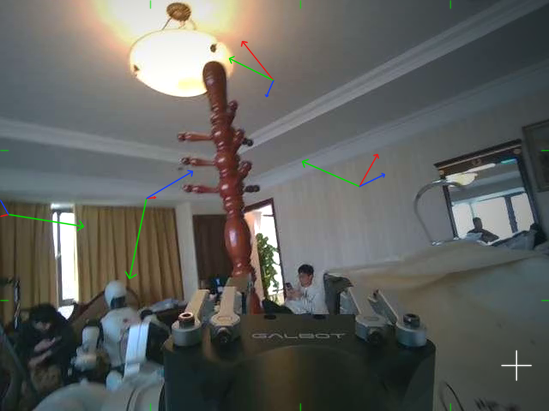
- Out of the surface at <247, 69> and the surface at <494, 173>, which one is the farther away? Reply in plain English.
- The surface at <494, 173> is deeper.
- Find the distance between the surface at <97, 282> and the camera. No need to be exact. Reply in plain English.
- Around 4.7 m.
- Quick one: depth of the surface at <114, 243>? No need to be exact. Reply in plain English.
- Maybe 5.0 m.
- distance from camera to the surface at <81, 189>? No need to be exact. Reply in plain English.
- Roughly 4.2 m.
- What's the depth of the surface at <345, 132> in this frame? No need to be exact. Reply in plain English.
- Roughly 3.9 m.
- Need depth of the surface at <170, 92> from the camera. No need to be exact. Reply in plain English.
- Around 2.0 m.
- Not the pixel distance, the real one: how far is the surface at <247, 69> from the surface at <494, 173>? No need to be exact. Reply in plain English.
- Somewhere around 2.5 m.
